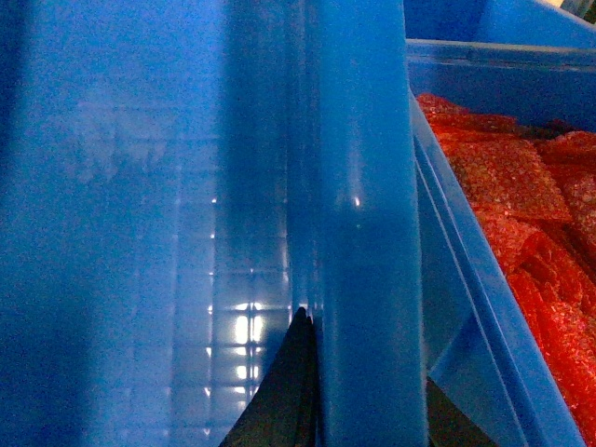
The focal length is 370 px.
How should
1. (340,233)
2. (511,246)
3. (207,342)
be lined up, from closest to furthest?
(340,233), (207,342), (511,246)

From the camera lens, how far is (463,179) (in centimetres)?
39.1

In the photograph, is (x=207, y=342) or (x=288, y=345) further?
(x=207, y=342)

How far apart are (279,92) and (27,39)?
0.515 feet

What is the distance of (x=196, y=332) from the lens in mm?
203

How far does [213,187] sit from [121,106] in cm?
7.7

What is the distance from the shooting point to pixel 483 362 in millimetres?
179

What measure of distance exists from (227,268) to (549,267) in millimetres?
279

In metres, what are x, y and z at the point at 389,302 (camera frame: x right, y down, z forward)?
(0.014, 0.012, 0.062)

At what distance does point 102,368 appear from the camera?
19.7cm

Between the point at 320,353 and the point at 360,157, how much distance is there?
1.47 inches

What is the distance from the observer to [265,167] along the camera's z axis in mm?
228

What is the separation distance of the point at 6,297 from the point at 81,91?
127 mm

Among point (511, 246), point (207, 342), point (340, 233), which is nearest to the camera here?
point (340, 233)

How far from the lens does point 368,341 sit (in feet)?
0.20

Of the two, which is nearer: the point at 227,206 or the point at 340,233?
the point at 340,233

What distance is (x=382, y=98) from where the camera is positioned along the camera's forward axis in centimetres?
6.7

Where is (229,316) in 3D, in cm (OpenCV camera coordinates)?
(-4.2, 4.7, 20.6)

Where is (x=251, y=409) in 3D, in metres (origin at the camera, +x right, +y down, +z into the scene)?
(-0.009, 0.032, 0.066)

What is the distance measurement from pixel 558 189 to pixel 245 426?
43.0cm

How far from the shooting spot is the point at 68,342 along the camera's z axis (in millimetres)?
201

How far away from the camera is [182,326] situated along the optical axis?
0.665 ft

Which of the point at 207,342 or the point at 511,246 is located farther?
the point at 511,246
